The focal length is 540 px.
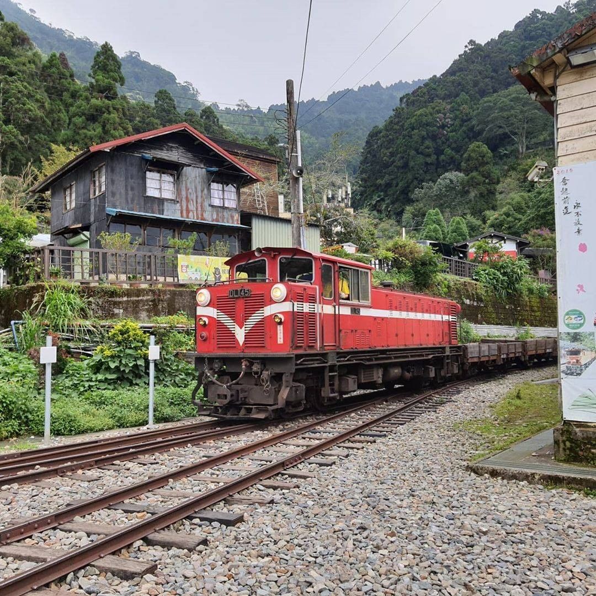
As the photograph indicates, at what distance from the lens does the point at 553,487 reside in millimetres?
5750

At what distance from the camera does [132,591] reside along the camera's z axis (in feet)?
11.7

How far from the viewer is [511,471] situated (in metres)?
6.09

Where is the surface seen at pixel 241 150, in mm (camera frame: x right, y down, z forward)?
(-3868, -10156, 37625)

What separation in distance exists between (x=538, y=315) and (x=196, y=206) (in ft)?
78.3

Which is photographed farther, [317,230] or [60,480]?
[317,230]

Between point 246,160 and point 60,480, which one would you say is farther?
point 246,160

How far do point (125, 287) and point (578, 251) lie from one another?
1274cm

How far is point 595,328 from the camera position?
6.23m

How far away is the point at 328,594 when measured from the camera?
352 centimetres

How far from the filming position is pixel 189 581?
3715 mm

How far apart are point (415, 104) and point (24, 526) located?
79.9 meters

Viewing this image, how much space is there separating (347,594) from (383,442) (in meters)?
5.03

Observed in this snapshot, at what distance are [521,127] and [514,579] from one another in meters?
72.9

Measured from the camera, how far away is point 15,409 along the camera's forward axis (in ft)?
31.0

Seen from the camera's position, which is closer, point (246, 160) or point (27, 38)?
point (246, 160)

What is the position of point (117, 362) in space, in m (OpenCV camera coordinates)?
(-3.98, 1.43, 12.01)

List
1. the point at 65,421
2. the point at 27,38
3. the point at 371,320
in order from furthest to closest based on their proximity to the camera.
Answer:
the point at 27,38 > the point at 371,320 > the point at 65,421

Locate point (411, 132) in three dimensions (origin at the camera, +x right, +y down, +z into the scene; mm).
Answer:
(14700, -21496, 70625)

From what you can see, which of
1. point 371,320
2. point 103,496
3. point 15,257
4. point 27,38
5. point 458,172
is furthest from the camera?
point 458,172

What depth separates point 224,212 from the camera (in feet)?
91.0

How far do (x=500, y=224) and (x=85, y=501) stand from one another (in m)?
54.7

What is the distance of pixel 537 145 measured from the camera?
220 feet
